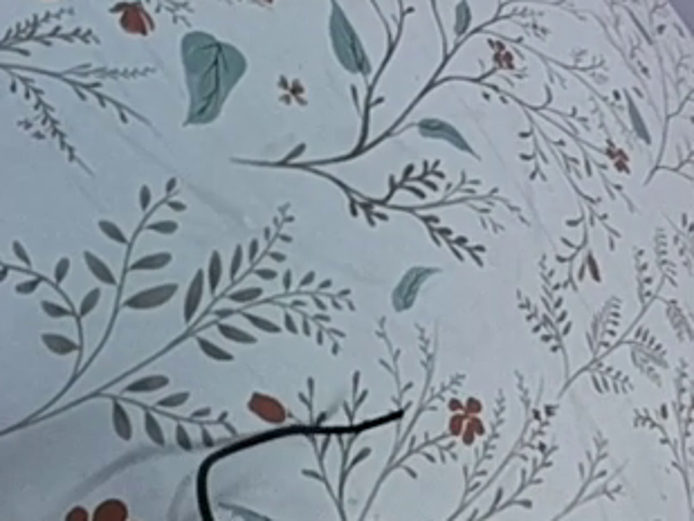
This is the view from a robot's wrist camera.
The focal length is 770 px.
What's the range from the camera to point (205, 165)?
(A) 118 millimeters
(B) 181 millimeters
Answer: B
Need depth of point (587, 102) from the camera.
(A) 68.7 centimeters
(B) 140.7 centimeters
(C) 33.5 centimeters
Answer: C
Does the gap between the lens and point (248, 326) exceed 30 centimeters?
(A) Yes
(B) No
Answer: B
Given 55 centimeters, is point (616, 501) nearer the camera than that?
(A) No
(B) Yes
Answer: B
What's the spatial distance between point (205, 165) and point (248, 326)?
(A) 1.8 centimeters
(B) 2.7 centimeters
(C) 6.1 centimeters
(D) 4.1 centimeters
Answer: D
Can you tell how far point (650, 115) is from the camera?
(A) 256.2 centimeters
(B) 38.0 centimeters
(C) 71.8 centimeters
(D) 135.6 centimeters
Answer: B
